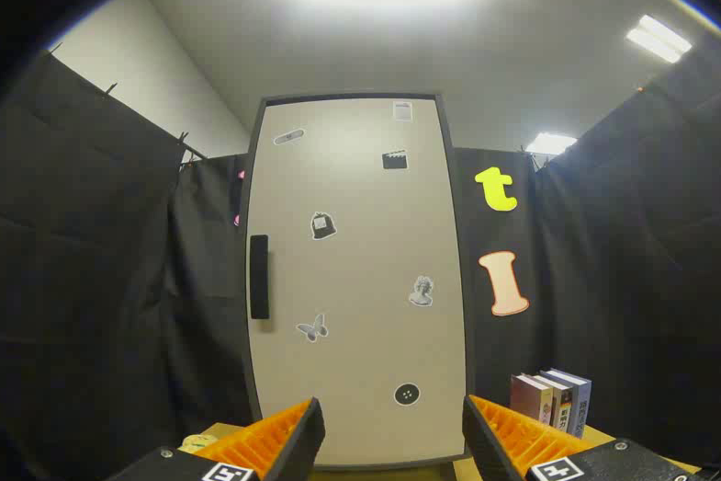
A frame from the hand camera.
distance from camera to the handle located at [258, 277]? I need it in cm. Just the number.
43.0

How wide does the cabinet located at [356, 281] measure? I need it in cm. Just the number.
34.1

